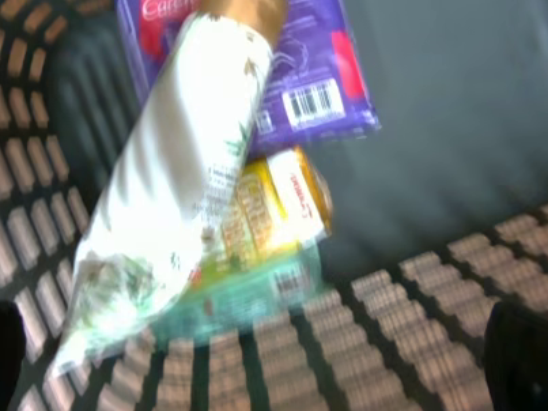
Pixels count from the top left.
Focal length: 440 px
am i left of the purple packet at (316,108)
Yes.
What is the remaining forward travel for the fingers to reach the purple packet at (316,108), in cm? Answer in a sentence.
Projected onto the approach axis, the distance from the fingertips to the purple packet at (316,108) comes to 17.4 cm.
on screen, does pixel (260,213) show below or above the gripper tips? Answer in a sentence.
Pixel (260,213) appears above the gripper tips in the image.
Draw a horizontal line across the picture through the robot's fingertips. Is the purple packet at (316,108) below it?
No.
